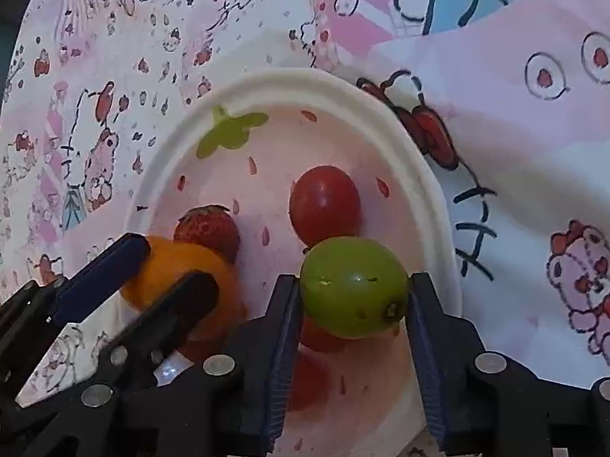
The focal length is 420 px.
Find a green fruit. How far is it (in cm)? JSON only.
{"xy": [354, 285], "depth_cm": 11.5}
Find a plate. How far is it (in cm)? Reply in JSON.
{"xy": [241, 145], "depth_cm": 21.3}
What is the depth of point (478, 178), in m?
0.14
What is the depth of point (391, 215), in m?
0.16
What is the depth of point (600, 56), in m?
0.12
